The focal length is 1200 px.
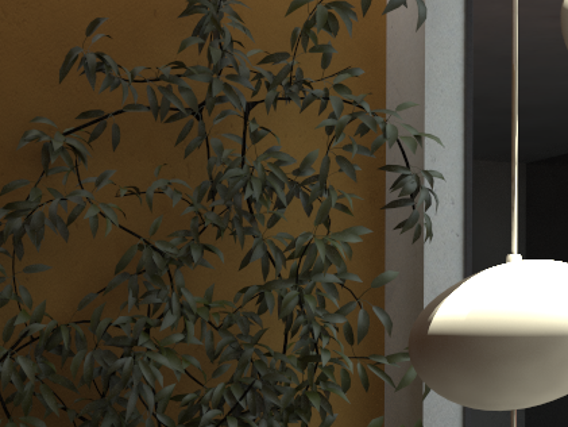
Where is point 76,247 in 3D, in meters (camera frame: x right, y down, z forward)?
(-0.52, 0.09, 3.06)

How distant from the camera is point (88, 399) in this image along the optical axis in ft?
9.74

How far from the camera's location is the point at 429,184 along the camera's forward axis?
2.96m

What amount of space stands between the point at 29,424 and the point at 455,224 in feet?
3.92

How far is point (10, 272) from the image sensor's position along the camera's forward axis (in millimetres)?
3007

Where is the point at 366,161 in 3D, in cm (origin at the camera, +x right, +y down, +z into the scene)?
(23, -14, 334)

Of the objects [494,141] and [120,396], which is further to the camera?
[494,141]

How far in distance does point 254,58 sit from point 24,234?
0.76m

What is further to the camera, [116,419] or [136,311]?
[136,311]

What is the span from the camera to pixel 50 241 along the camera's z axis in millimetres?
3045

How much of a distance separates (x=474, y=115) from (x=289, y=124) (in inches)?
152

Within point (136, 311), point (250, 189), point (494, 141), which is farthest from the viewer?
point (494, 141)

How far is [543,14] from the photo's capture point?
477 centimetres

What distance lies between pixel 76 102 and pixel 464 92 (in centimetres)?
100

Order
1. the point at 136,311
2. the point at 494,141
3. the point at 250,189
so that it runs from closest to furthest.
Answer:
the point at 250,189, the point at 136,311, the point at 494,141

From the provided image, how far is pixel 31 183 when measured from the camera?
120 inches

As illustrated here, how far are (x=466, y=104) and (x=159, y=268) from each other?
93 centimetres

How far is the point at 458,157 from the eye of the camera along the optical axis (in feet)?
10.4

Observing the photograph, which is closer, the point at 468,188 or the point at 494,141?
the point at 468,188

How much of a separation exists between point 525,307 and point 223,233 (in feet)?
8.13

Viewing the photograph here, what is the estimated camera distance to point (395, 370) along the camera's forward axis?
323 centimetres

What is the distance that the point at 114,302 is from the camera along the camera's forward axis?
10.1 feet

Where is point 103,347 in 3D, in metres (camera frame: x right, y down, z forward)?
(-0.46, 0.34, 3.06)
